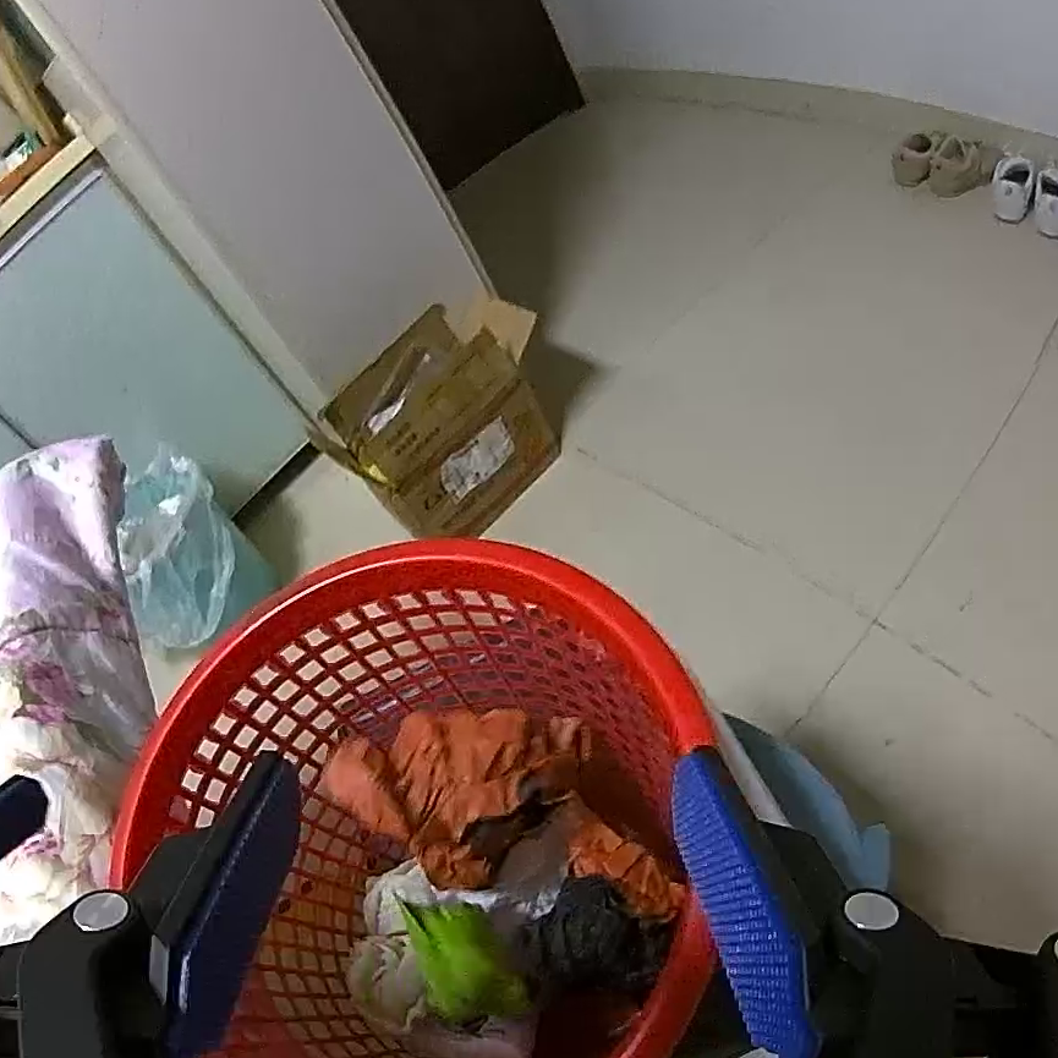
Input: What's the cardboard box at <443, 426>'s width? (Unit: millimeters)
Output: Something like 300mm.
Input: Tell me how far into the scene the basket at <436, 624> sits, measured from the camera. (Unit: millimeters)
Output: Somewhere near 272mm.
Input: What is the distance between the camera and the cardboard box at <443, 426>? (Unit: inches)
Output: I'd say 40.5in.
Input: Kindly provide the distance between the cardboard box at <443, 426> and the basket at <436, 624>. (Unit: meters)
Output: About 0.792m apart.
